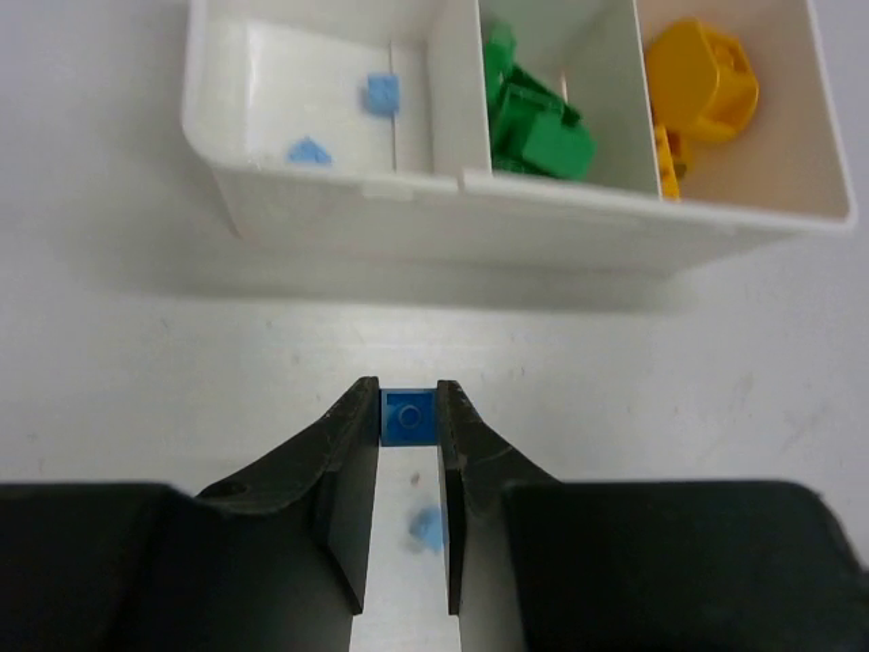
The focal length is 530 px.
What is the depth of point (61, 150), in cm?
22.7
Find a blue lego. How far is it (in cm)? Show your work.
Position in the image: (409, 421)
Opposite edges: (409, 390), (409, 446)
Size in pixels = 446 - 390 = 56 px
Actual size ≈ 1.4 cm
Distance = focal length × actual size / size in pixels = 530 × 1.4 / 56 = 13.2 cm
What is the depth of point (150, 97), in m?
0.244
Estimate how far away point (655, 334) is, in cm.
31.2
